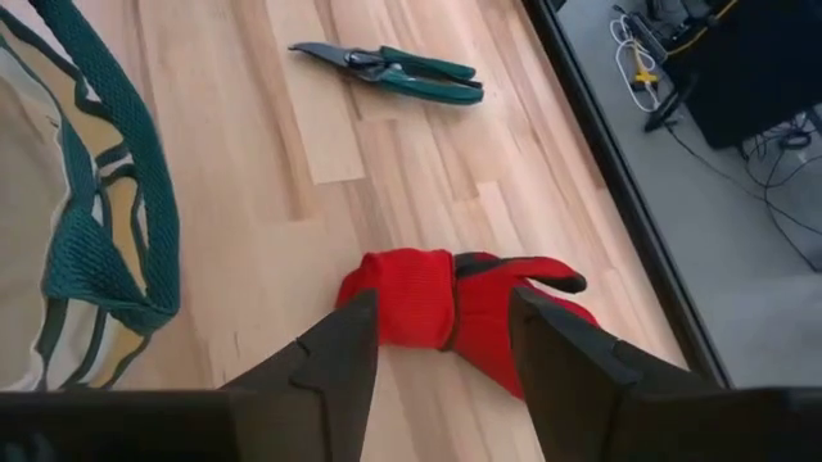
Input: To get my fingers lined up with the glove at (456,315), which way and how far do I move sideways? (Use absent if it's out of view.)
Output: 0.8 inches to the right
